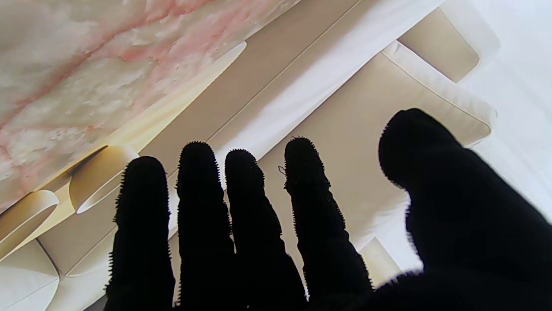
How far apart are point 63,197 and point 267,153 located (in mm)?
344

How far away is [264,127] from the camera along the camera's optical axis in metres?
0.450

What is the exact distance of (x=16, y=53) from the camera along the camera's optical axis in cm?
18.6

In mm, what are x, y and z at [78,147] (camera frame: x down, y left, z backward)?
(-13, 295, -391)

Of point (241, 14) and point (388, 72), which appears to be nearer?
point (241, 14)

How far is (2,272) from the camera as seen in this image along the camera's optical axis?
389 mm

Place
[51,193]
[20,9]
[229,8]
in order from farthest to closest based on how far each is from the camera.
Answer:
[51,193], [229,8], [20,9]

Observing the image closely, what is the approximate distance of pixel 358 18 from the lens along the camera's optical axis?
1.402ft

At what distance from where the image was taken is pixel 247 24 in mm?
395

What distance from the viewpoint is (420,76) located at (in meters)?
0.459

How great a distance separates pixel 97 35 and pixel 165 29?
0.239 ft

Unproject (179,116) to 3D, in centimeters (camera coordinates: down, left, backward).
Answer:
(-6.3, 15.7, -43.8)

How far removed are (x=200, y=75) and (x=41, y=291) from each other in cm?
42.8

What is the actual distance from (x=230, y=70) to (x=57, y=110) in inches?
9.72

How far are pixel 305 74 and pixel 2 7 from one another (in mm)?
366

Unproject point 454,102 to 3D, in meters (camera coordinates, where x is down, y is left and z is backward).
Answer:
(-0.086, -0.291, -0.457)

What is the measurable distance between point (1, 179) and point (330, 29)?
509 millimetres

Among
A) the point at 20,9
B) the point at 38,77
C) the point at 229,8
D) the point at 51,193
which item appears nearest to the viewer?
the point at 20,9

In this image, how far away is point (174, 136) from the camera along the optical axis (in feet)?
1.428

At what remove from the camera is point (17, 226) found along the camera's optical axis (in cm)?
40.7

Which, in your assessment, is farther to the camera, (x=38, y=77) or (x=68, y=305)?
(x=68, y=305)

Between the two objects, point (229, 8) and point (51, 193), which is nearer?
point (229, 8)

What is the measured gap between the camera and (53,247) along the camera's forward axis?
16.38 inches
